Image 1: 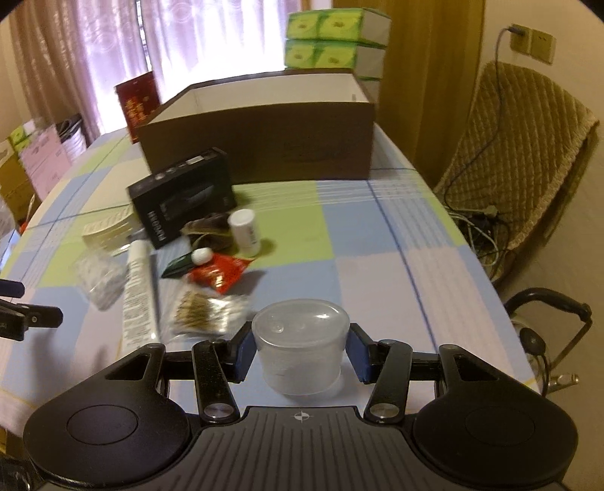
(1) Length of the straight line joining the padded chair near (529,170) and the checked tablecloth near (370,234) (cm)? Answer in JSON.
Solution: {"value_cm": 57.4}
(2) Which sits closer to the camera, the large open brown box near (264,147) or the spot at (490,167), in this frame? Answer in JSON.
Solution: {"value": "large open brown box near (264,147)"}
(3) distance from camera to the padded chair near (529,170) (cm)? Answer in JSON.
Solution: {"value_cm": 51.3}
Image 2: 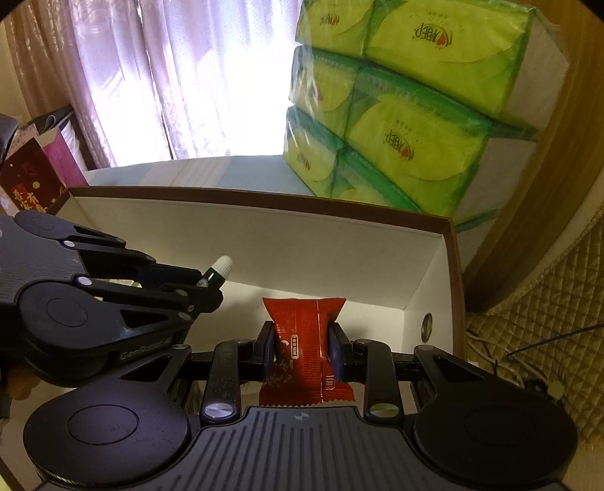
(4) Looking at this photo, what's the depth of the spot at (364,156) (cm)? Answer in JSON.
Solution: {"value_cm": 22.5}
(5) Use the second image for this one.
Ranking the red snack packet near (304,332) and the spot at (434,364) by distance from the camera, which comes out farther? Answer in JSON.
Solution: {"value": "red snack packet near (304,332)"}
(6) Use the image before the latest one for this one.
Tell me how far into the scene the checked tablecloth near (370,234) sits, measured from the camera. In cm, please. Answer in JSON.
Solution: {"value_cm": 31.4}
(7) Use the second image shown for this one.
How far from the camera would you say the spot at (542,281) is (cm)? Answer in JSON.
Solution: {"value_cm": 45.4}
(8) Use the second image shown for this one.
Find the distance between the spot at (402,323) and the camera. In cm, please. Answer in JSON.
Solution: {"value_cm": 22.9}
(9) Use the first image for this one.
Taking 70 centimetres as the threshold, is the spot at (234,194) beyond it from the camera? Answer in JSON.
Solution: {"value": false}
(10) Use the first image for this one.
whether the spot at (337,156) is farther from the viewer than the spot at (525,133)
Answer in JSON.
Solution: {"value": false}
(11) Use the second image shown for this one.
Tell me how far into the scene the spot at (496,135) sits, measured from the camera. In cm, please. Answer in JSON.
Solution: {"value_cm": 12.2}
